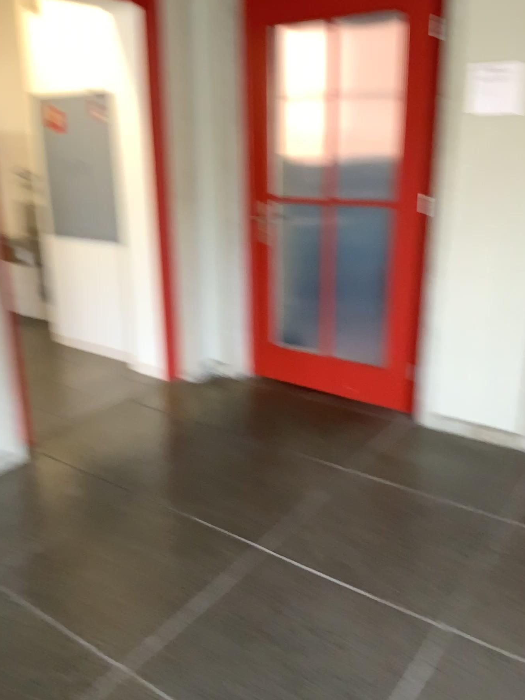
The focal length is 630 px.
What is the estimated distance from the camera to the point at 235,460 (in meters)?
2.97

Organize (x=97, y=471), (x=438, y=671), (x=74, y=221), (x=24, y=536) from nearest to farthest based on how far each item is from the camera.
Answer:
(x=438, y=671) → (x=24, y=536) → (x=97, y=471) → (x=74, y=221)

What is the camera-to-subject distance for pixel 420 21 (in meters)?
2.84

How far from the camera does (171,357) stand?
12.9ft

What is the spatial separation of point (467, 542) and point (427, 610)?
42 centimetres

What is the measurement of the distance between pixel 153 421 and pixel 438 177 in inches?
74.7

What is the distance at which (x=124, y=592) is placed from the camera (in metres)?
2.11

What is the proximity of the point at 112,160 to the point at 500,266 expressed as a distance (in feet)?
7.82

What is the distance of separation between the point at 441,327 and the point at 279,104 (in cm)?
148

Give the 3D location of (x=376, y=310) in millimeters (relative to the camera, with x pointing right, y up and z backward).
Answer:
(619, 215, -3413)

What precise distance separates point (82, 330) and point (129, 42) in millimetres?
2013

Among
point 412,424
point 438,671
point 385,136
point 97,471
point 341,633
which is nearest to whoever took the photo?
point 438,671

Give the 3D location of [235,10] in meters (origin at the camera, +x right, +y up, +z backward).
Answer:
(-0.14, 1.81, -3.34)

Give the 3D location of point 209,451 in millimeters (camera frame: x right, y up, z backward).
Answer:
(-257, -490, -3058)

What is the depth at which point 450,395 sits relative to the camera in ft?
10.4

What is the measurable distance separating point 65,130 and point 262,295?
66.8 inches

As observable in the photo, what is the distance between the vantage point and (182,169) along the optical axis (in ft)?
11.6

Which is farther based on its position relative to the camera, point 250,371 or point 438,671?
point 250,371

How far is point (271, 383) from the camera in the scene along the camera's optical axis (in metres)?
3.90

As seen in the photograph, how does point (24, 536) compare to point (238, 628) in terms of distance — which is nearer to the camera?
point (238, 628)

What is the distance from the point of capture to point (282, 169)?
3518 mm

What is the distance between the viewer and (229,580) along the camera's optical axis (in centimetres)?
216

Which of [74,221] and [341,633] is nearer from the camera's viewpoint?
[341,633]
